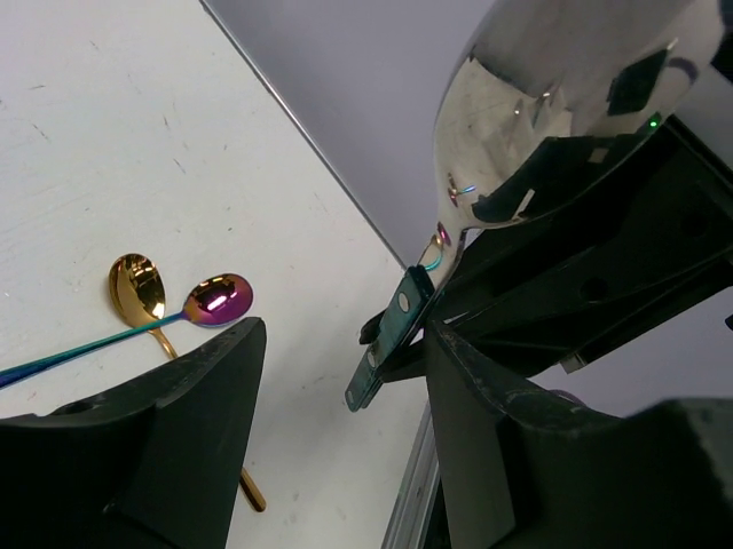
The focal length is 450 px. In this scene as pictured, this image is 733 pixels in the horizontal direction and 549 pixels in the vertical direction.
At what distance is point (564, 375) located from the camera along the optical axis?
0.69 meters

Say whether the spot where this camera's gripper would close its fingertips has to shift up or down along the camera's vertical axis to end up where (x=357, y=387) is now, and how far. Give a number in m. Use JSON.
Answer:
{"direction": "down", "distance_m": 0.031}

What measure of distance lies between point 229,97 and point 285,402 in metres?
0.32

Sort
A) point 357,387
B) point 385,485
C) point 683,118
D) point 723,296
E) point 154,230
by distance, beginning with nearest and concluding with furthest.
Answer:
1. point 683,118
2. point 357,387
3. point 154,230
4. point 385,485
5. point 723,296

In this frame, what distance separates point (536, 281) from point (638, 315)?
50 millimetres

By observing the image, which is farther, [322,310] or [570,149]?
[322,310]

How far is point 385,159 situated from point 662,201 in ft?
1.60

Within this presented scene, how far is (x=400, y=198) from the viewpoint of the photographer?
628mm

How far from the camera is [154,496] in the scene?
0.238 feet

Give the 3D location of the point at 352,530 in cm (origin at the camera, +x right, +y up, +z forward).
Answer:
(-0.5, -21.8, 38.8)

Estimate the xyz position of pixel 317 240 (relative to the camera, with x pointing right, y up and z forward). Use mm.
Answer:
(-44, 42, 497)

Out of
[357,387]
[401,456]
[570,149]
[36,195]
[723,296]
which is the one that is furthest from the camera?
[723,296]

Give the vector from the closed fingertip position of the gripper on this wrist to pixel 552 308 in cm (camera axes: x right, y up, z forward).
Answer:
(7.2, 0.7, 0.4)

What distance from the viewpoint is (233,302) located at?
1.159 ft

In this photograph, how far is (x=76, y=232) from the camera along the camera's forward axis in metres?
0.31

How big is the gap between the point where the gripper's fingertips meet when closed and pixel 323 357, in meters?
0.30

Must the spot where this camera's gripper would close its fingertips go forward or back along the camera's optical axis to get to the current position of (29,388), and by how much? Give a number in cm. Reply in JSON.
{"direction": "forward", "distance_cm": 10.7}

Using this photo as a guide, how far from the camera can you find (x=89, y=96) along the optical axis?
0.35 m

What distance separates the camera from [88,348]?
285 mm

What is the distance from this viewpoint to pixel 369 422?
17.81 inches

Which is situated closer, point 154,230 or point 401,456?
point 154,230

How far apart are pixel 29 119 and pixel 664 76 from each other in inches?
14.88

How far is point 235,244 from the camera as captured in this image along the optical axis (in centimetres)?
40.8

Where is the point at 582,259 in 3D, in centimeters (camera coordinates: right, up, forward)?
(7.6, 0.7, 15.1)

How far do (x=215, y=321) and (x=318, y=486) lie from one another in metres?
0.17

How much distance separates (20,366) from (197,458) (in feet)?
0.76

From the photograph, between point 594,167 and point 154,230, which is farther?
point 154,230
